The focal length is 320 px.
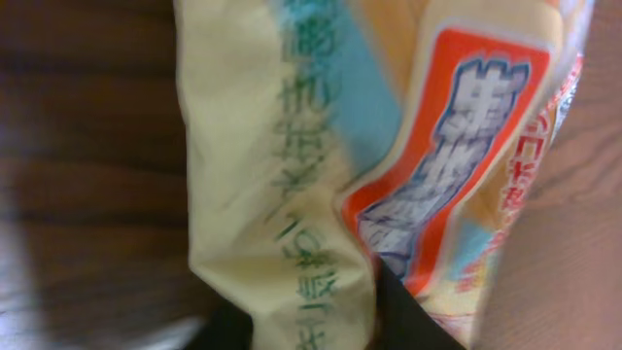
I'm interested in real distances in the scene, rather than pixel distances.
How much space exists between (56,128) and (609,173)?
13.42 inches

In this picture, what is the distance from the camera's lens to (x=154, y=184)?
0.274 feet

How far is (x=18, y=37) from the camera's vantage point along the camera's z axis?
67 mm

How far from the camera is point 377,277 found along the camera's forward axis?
0.259ft

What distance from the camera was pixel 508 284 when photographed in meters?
0.18

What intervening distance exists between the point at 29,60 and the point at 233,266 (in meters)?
0.06

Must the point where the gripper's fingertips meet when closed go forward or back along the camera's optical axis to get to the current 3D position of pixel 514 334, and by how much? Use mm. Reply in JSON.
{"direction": "forward", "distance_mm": 100}

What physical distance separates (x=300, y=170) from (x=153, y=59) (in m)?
0.05

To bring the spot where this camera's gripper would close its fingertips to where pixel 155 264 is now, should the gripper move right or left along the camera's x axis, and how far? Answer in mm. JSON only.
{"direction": "left", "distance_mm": 42}

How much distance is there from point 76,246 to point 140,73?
4.6 cm

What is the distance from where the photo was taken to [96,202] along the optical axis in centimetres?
7.8

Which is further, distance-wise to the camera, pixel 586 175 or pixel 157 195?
pixel 586 175

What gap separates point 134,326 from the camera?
0.09m

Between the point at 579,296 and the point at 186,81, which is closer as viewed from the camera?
the point at 186,81

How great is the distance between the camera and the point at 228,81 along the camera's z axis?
6.6 cm

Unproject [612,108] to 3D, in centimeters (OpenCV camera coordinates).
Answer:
(22.8, -4.9, 23.4)

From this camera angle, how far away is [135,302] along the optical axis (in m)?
0.09

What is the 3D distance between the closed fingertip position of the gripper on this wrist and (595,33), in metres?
0.25

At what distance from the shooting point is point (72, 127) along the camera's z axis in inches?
2.89

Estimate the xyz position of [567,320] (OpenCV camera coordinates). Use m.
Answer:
(0.194, 0.110, 0.234)

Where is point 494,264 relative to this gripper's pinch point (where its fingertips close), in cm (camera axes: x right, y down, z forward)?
(10.3, 1.6, 7.9)

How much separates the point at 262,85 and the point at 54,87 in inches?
1.90

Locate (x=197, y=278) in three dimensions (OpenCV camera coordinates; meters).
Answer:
(-0.032, 0.031, 0.092)
